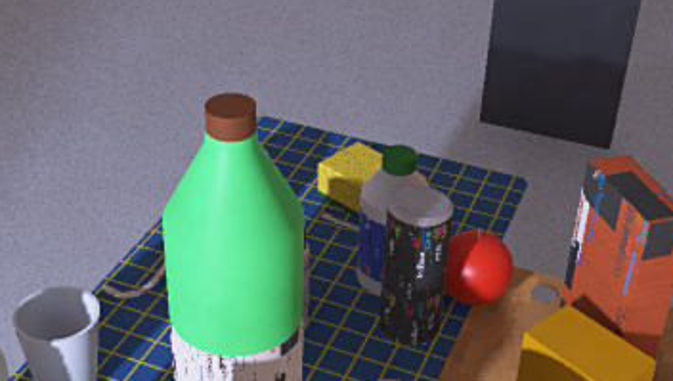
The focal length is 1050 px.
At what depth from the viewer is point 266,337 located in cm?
66.1

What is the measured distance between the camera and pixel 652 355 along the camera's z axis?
843 millimetres

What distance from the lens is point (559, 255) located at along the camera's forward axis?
198.9cm

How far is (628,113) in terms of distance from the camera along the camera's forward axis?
243.2 centimetres

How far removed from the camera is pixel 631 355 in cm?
78.5

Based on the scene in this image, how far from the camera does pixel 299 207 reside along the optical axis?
2.137 ft

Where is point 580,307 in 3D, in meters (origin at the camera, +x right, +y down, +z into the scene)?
(0.201, 0.096, 0.874)

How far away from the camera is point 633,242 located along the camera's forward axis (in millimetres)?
780

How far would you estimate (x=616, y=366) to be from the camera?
775 mm

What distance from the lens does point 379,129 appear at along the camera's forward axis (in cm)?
234.4
